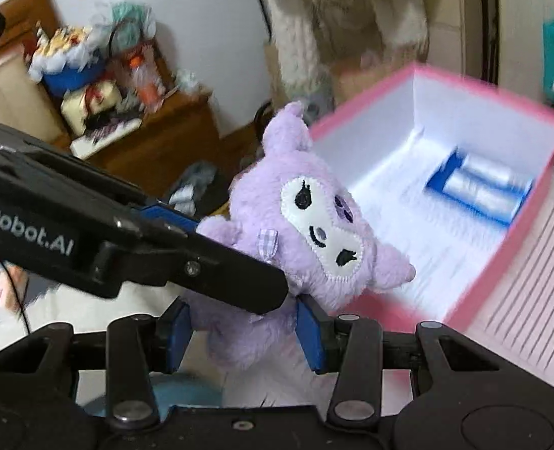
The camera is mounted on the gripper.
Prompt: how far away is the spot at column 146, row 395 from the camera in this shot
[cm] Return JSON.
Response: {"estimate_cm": 6.1}

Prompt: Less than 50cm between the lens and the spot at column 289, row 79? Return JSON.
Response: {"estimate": false}

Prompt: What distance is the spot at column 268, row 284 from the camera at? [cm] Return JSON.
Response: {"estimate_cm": 12.2}

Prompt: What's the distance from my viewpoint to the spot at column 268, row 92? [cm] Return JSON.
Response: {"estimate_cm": 168.3}

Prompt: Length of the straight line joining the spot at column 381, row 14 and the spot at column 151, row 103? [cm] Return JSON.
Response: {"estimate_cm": 82.1}

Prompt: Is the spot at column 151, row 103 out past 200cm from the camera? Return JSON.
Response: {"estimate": false}

